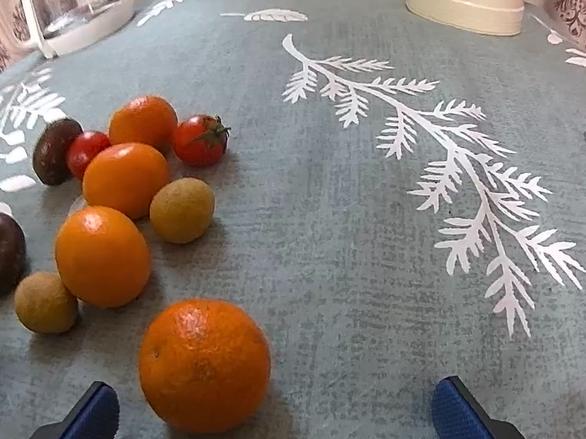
Quick check: width of the orange at (205, 356)? Use centimetres. Answer in JSON.
Answer:
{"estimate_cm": 3.6}
What depth does the camera see the orange at (205, 356) at? Use centimetres. Answer in JSON.
Answer:
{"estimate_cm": 9.4}
